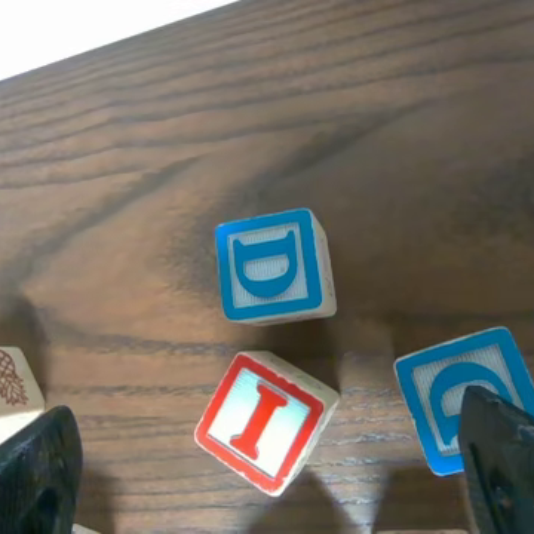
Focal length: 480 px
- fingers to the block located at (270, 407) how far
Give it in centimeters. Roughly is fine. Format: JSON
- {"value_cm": 4}
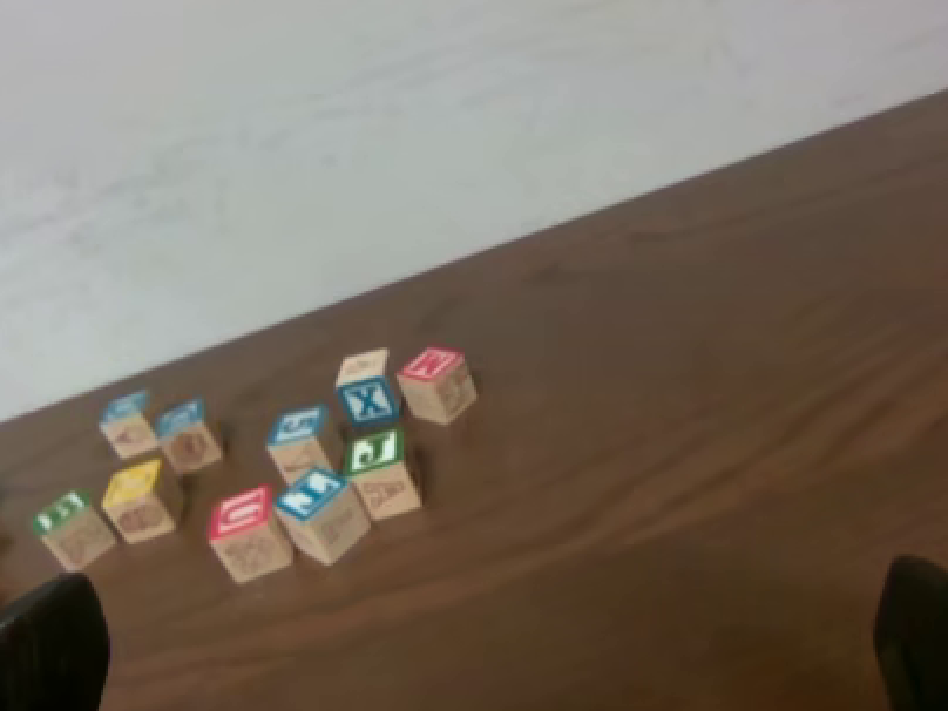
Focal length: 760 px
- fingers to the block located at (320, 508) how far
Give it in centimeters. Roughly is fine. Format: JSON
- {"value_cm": 27}
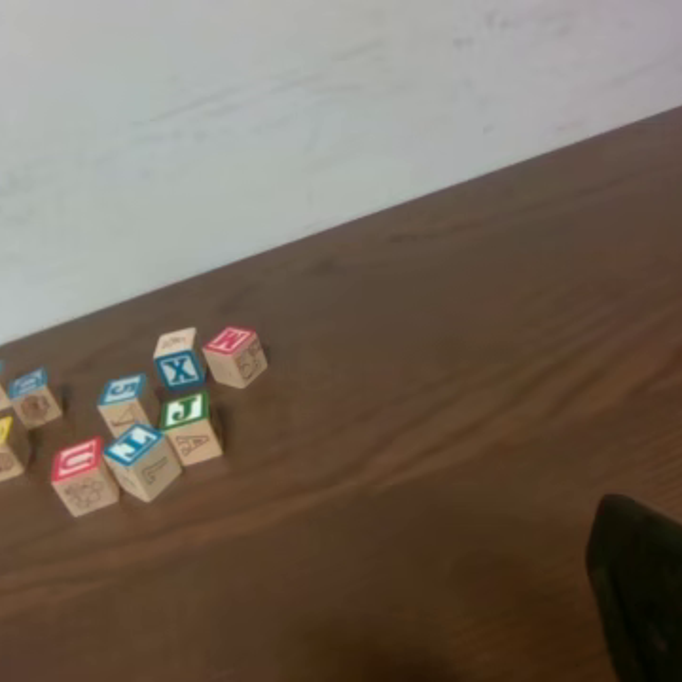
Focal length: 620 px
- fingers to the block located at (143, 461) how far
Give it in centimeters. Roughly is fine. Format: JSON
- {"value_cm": 27}
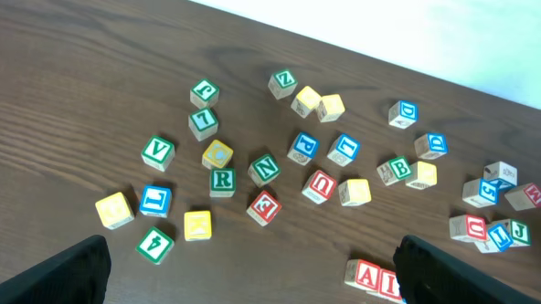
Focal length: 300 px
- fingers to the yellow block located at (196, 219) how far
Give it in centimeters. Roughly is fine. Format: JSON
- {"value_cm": 26}
